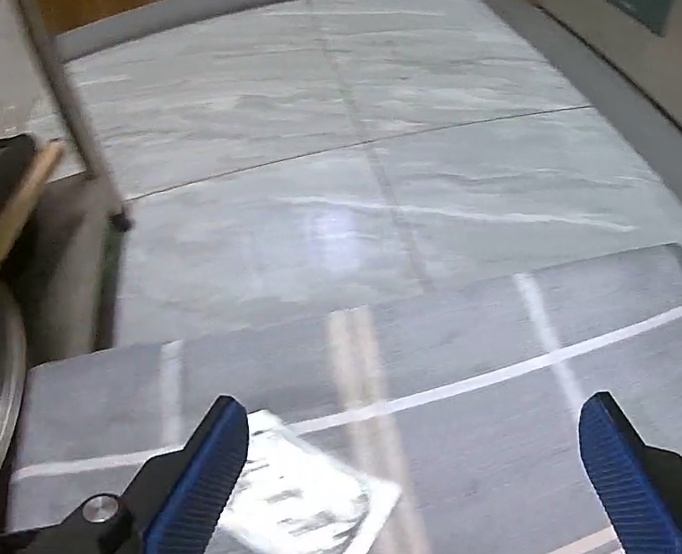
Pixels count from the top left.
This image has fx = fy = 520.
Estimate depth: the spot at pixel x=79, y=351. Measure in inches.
20.0
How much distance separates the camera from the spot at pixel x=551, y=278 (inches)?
13.4
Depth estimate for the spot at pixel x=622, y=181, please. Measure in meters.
0.726
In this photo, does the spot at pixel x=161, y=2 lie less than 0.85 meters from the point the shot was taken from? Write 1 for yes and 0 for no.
0
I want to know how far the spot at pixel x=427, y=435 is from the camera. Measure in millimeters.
284
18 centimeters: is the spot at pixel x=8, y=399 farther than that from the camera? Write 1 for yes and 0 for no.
1
